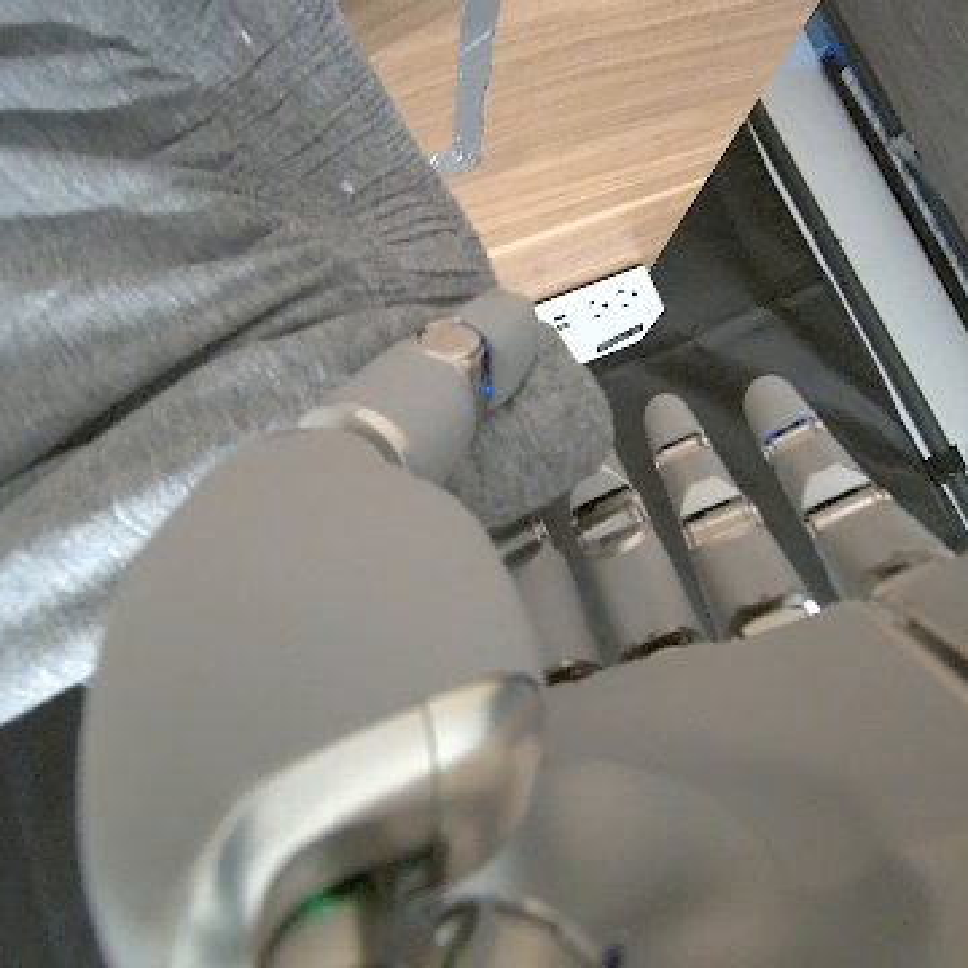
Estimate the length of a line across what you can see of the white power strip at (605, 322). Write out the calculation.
Physical size ≈ 6.0 cm
Opposite edges: (590, 283), (615, 348)
Apparent size = √((615 − 590)² + (348 − 283)²) = 70 px
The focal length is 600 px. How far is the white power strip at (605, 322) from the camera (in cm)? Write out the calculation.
Distance = focal length × physical size / apparent size = 600 × 6.0 / 70 = 51.4 cm
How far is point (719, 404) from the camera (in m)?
0.59
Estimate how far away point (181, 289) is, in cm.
13.1
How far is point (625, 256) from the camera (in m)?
0.53
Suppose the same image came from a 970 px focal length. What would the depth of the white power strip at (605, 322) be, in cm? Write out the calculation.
Distance = focal length × physical size / apparent size = 970 × 6.0 / 70 = 83.1 cm
